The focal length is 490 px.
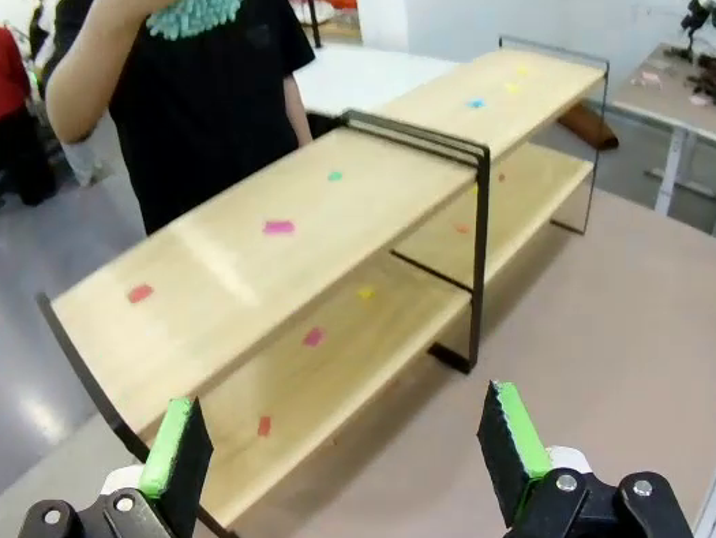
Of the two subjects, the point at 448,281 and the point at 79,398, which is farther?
the point at 79,398

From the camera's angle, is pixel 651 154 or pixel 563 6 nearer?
pixel 651 154

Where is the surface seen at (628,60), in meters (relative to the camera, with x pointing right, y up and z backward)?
(1.870, 1.438, -2.871)

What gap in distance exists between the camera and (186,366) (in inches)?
12.88

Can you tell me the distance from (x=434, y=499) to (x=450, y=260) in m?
0.311

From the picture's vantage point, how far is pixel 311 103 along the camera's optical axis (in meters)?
1.530

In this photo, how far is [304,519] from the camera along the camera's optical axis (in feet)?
1.831

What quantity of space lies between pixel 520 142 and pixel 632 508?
0.511m

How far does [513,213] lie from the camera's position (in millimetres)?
720

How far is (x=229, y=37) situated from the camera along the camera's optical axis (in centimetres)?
81.7

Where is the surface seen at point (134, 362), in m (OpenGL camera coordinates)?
(-0.164, -0.068, -0.334)

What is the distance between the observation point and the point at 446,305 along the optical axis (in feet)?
1.953

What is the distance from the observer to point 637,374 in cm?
65.5

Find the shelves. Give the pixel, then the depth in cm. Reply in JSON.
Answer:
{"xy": [317, 230], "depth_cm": 42.7}

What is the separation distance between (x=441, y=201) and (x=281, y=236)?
14.7cm

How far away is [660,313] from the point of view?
0.733m

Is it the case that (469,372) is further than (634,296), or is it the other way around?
(634,296)

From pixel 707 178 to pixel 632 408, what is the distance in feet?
8.772
